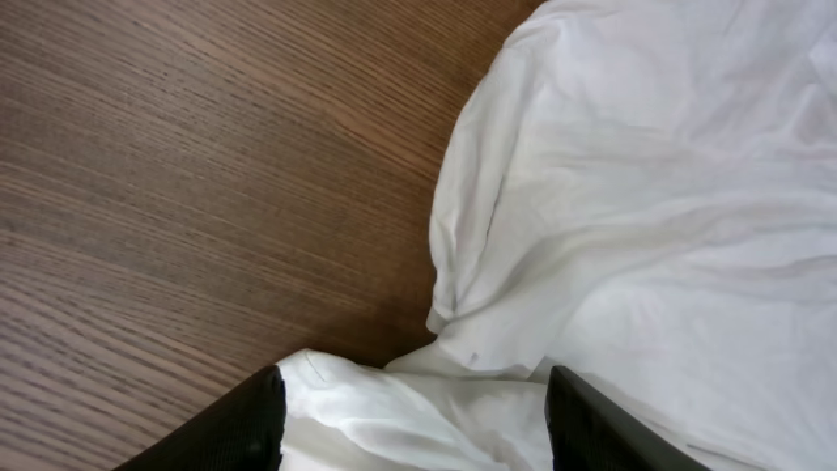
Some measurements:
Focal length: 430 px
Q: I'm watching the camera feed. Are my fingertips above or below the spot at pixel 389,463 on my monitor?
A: Above
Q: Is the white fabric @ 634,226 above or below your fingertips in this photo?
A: Above
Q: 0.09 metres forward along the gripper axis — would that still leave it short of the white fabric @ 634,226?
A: Yes
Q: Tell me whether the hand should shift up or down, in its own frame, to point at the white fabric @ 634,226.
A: Down
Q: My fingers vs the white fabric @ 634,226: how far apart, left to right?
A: 11.9 centimetres right
